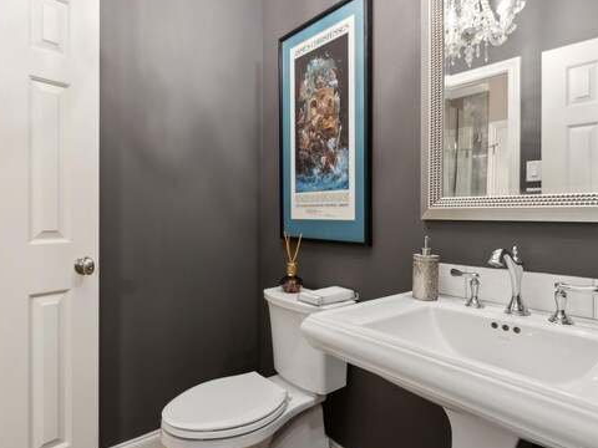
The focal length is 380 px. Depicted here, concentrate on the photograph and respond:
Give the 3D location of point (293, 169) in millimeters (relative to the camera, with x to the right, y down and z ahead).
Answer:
(-34, -265, 1831)

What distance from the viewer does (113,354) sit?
5.05 ft

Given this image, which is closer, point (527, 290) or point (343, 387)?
point (527, 290)

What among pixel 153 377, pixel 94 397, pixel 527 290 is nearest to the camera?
pixel 527 290

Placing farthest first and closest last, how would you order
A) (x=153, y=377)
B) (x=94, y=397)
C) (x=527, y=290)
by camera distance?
(x=153, y=377) → (x=94, y=397) → (x=527, y=290)

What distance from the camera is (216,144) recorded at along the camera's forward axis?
6.13 ft

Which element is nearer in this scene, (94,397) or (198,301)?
(94,397)

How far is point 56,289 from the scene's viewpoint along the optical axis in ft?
4.17

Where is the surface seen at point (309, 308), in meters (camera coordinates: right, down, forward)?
(0.03, 0.32, 1.43)

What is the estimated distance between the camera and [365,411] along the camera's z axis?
1545mm

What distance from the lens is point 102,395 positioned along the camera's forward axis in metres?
1.51

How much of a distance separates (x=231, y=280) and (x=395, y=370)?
4.21 feet

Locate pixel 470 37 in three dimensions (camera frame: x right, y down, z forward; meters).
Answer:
(0.53, -0.59, 1.23)

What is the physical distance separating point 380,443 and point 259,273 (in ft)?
3.17

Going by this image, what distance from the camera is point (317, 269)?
1.77 m

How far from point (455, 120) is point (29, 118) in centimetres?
142

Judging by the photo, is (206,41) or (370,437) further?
(206,41)

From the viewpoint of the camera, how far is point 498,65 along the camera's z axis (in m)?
1.18

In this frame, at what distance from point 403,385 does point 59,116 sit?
137 centimetres

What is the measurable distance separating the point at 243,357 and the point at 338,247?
852 millimetres

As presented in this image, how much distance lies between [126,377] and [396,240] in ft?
4.17

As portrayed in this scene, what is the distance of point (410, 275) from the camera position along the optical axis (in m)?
1.39

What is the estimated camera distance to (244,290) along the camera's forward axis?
2011mm
